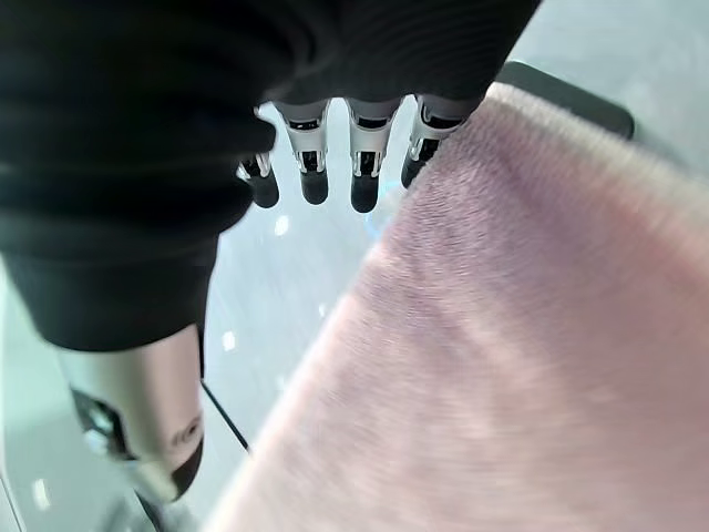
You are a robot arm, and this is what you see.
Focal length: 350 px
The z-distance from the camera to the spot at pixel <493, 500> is 16.7cm.
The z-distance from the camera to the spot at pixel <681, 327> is 14.5cm.
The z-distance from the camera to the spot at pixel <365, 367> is 18.4cm.
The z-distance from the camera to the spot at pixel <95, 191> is 4.8cm.
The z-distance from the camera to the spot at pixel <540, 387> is 16.9cm.
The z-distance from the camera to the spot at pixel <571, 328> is 16.6cm.
